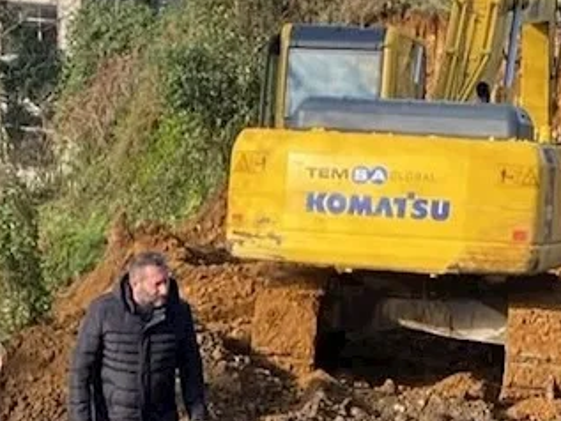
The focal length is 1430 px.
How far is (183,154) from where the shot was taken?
18.5 metres

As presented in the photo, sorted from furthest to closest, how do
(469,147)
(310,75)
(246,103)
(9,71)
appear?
(9,71) → (246,103) → (310,75) → (469,147)

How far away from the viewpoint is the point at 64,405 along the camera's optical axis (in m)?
9.11

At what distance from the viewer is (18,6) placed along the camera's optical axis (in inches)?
962

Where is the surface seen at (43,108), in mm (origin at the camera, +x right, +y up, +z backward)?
(-3858, 1656, -23054)

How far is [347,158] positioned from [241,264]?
117 inches

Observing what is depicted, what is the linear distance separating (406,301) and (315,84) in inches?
76.0

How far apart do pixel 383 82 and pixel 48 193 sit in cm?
1016

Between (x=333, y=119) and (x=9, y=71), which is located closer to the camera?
(x=333, y=119)

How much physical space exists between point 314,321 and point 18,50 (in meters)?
14.9

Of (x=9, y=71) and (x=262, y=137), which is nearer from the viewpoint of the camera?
(x=262, y=137)

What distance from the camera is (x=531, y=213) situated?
8907 mm

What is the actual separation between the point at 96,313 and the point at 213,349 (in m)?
3.61

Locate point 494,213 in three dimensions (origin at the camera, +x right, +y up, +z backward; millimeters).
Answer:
(1329, -17, -8921)

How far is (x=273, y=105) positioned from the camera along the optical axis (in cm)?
1088

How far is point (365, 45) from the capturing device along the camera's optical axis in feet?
35.6

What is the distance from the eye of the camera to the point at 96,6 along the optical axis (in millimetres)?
22814

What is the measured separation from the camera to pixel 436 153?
8955 mm

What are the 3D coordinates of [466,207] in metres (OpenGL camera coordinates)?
(1.16, 0.02, -8.93)

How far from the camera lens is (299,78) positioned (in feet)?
35.9

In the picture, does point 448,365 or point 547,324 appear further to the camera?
point 448,365

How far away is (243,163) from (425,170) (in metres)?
1.19

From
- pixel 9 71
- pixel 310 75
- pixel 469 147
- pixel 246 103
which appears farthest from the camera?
pixel 9 71
